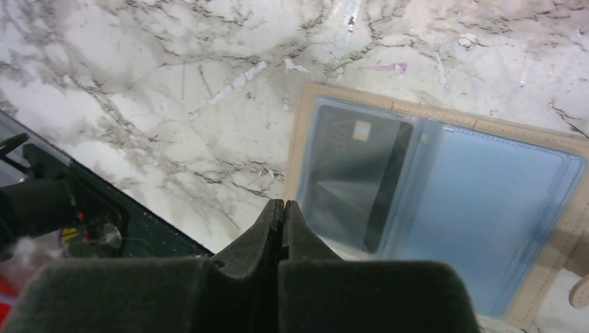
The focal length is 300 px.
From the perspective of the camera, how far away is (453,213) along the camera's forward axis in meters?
0.168

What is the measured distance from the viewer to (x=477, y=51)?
147mm

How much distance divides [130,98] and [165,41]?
70 millimetres

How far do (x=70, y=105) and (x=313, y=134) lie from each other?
0.290 meters

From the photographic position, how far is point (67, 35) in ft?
0.975

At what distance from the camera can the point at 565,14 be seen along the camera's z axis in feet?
0.425

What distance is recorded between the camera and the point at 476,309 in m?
0.174

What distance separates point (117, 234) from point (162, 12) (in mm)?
238

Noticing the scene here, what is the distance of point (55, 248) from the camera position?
40.9cm

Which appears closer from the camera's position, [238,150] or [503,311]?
[503,311]

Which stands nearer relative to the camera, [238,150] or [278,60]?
[278,60]

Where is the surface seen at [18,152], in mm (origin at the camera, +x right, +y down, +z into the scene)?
(-363, -20, 389)

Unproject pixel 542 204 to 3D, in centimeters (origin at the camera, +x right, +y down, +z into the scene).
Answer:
(12.3, 1.8, 14.8)

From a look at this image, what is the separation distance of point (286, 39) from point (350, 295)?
0.614 feet

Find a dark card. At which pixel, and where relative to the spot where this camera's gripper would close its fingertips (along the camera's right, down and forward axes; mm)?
(347, 177), offset (38, -13, 43)

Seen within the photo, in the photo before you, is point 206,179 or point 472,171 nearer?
point 472,171

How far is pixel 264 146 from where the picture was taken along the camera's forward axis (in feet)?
0.716

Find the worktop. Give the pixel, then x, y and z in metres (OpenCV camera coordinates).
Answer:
(173, 104), at (-0.102, -0.053, 0.251)

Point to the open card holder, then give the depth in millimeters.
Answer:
[444, 201], 169 millimeters

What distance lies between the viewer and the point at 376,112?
6.92 inches
